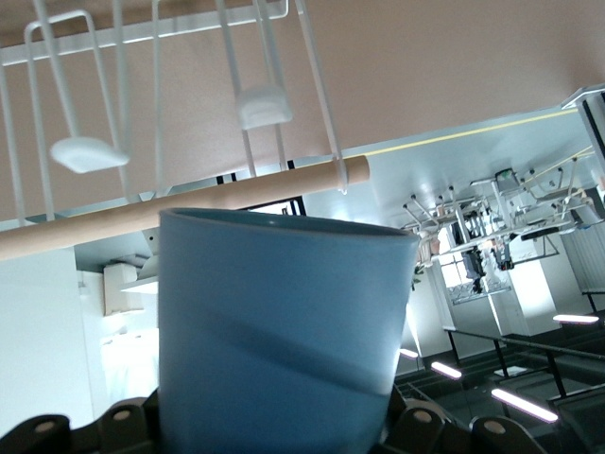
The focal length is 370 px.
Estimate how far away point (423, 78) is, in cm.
43.2
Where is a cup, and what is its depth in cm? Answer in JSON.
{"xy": [285, 323], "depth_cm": 7.4}
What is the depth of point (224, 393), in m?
0.08
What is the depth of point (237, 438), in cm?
8.0
